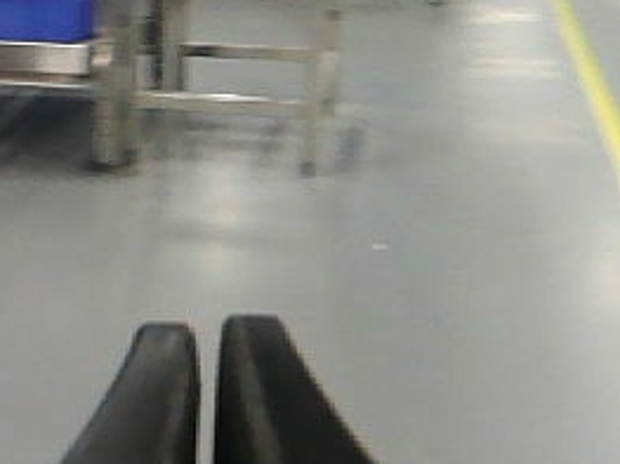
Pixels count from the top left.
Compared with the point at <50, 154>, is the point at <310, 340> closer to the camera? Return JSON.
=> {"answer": true}
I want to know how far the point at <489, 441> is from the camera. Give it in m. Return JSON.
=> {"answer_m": 1.8}
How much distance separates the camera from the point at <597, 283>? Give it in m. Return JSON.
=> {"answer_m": 2.5}
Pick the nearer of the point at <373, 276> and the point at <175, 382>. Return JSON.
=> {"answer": "point at <175, 382>"}
